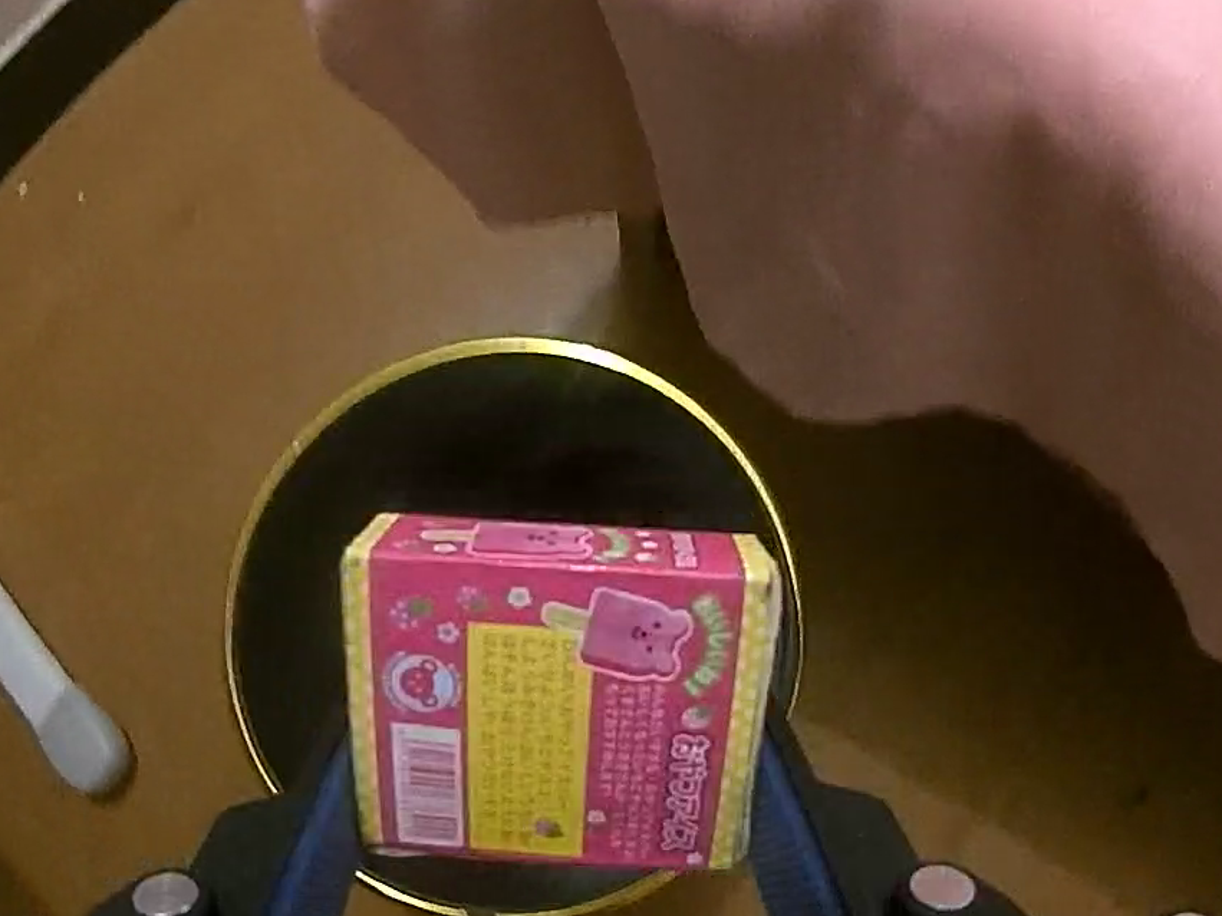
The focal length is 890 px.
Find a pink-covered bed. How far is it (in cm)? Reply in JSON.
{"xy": [1123, 71], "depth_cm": 16.2}
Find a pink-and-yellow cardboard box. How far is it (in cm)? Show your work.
Position in the image: (550, 702)
Endpoints: (347, 683), (765, 707)
Span in the image = sqrt((765 - 347)^2 + (707 - 683)^2) = 419 px
Physical span ≈ 4.9 cm
Depth = focal length * physical span / span in the image = 890 * 4.9 / 419 = 10.4 cm
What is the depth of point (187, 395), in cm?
63.8
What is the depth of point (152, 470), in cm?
62.7
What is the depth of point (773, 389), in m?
0.345
